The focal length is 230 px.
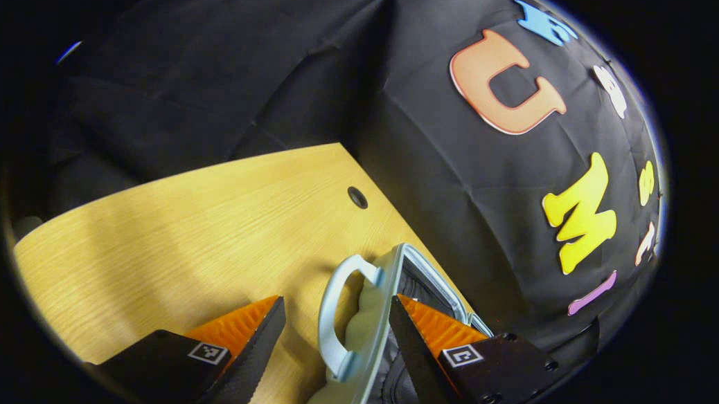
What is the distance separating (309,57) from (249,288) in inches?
20.07

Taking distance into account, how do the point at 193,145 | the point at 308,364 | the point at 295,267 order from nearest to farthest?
the point at 308,364 < the point at 295,267 < the point at 193,145

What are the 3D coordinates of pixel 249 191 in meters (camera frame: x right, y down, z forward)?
(-0.121, -0.013, 0.220)

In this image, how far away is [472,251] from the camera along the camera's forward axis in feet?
1.659

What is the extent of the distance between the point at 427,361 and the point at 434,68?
0.541m

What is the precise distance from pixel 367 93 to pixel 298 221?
36.8 centimetres

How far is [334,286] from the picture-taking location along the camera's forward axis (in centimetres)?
16.2

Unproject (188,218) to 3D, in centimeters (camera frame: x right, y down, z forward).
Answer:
(-14.4, 1.5, 14.4)

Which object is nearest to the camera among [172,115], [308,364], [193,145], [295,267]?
[308,364]

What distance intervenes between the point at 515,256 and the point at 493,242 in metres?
0.095

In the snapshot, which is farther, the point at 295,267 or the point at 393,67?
the point at 393,67

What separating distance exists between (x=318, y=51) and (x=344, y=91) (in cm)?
13.1

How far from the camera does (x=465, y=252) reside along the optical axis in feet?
1.680

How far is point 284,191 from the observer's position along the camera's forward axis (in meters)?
0.265

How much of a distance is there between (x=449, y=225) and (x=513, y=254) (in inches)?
8.66

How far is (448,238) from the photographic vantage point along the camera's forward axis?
51.4 cm

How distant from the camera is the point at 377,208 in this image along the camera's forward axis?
17.77 inches

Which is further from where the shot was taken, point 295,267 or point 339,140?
point 339,140

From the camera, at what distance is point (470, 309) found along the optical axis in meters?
0.540

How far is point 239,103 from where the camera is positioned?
40.1 cm

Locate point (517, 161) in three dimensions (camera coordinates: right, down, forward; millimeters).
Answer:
(370, -109, 407)

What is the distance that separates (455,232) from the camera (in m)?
0.504

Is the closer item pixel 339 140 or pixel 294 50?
pixel 294 50
